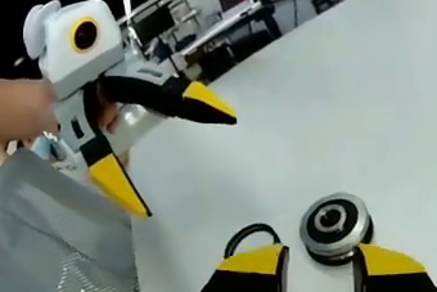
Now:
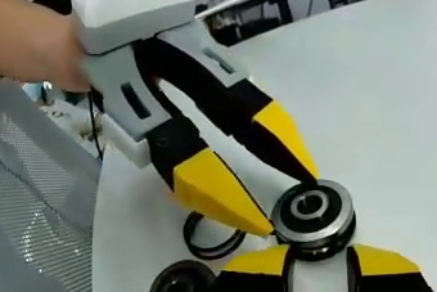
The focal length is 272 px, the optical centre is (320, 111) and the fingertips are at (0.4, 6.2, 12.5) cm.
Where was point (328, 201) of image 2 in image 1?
[346, 212]
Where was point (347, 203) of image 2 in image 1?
[363, 211]
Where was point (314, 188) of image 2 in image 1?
[332, 202]
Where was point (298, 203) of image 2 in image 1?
[321, 218]
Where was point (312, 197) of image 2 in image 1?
[332, 211]
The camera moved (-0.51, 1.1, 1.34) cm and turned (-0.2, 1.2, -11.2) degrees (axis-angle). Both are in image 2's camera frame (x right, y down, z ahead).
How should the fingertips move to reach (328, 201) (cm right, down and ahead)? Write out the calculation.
Match in image 1: (346, 212)
Lens distortion: too large to triangulate
Depth by eye: about 13.2 cm
Right of the camera = (x - centre x) * depth / focal length = (328 - 320) * 13.2 / 272 = 0.4 cm
Down from the camera = (y - centre y) * depth / focal length = (201 - 111) * 13.2 / 272 = 4.4 cm
From the fingertips = (right, down, depth) - fingertips = (0.4, 4.4, 13.2) - (0.4, 6.2, 12.5) = (0.0, -1.8, 0.7) cm
Between the fingers? maybe
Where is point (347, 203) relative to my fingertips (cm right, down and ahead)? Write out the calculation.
Match in image 1: (363, 211)
Lens distortion: small
Without the rotation = (363, 211) rotated by (0.2, -1.2, 11.2) degrees = (337, 216)
Disparity in y = 216 - 203 = 13 px
Pixels from centre = 216 - 111 = 105 px
Depth = (focal length * move down - pixels from centre * move ahead) / disparity = (272 * 1.1 - 105 * 1.34) / 13 = (299.2 - 140.7) / 13 = 158.5 / 13 = 12.2 cm
Right of the camera: about 1.3 cm
Down from the camera: about 4.3 cm
From the fingertips = (right, down, depth) - fingertips = (1.3, 4.3, 12.2) - (0.4, 6.2, 12.5) = (0.9, -1.9, -0.3) cm
Between the fingers? no
